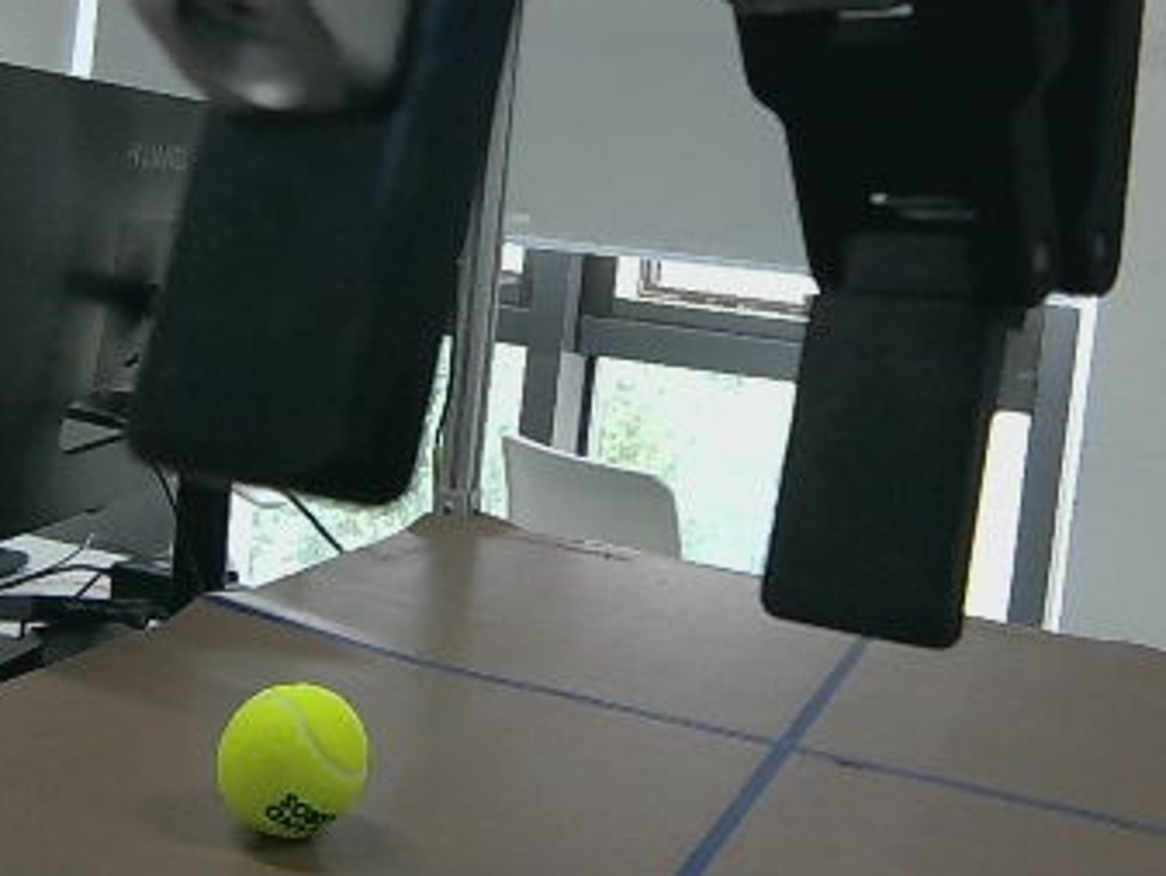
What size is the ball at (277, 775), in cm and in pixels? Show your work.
True size: about 6.7 cm
Endpoints: (237, 816), (347, 706)
Size in pixels = sqrt((347 - 237)^2 + (816 - 706)^2) = 156 px
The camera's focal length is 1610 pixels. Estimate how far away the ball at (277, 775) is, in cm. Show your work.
Distance = focal length * true size / size in pixels = 1610 * 6.7 / 156 = 69.1 cm
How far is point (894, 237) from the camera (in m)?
0.21
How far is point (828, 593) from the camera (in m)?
0.20
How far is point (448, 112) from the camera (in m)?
0.13
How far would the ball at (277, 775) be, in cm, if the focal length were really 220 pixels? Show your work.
Distance = focal length * true size / size in pixels = 220 * 6.7 / 156 = 9.4 cm
